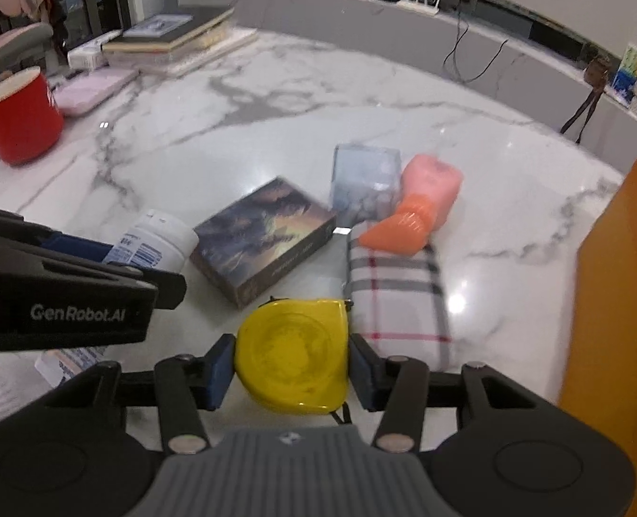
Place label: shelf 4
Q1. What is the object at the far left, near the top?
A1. A red cup

Q2. depth check: the plaid pouch at (x=398, y=299) beyond the red cup at (x=21, y=119)? Reply YES or NO.
A2. NO.

Q3. depth from camera for the yellow tape measure at (x=293, y=356)
A rough figure will do.
A3. 12 centimetres.

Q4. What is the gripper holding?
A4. It is holding a yellow tape measure.

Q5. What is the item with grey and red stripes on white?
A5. A plaid cloth-like pouch

Q6. Of the pink case at (x=90, y=91) and the dark picture box at (x=260, y=242), which has the smaller depth?
A6. The dark picture box.

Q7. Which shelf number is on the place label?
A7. The place label says shelf 4.

